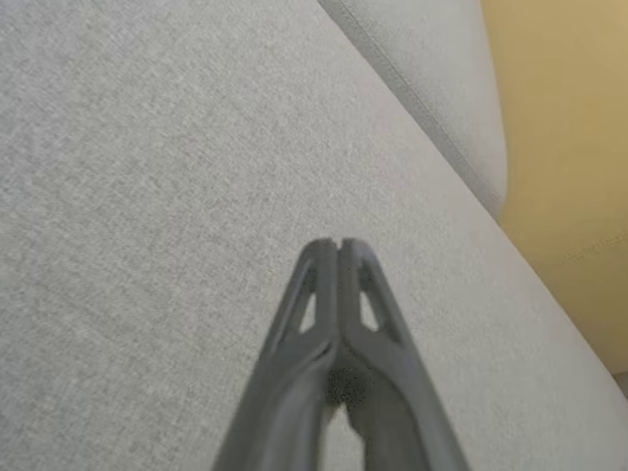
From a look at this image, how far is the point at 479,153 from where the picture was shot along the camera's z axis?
2.343 feet

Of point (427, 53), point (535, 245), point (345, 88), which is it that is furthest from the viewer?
point (535, 245)

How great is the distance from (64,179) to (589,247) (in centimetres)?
70.5

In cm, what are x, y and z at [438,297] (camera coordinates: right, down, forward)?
(7.4, 3.7, 34.3)

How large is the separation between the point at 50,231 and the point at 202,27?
0.449ft

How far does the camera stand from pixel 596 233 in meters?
0.732

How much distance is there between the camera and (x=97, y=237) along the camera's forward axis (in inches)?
7.18

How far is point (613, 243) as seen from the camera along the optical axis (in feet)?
2.361

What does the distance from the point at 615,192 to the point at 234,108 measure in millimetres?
638

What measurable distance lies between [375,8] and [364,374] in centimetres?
58.4

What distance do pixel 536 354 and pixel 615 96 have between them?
0.569m

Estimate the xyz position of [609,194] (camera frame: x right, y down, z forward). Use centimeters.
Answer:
(38.5, -5.3, 73.6)

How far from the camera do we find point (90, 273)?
177mm

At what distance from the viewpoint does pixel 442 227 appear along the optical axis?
395 mm

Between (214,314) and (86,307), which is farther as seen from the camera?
(214,314)

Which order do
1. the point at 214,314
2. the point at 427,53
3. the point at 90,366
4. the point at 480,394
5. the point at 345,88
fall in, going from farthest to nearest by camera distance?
the point at 427,53 > the point at 345,88 > the point at 480,394 > the point at 214,314 > the point at 90,366

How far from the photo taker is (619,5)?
96.9cm

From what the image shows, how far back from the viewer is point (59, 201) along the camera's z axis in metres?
0.177

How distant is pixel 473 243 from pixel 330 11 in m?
0.291

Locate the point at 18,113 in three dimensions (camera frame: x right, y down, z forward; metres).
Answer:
(-0.090, -0.037, 0.176)

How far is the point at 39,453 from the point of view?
151mm

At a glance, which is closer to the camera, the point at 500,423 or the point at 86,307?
the point at 86,307

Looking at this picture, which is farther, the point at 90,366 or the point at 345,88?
the point at 345,88
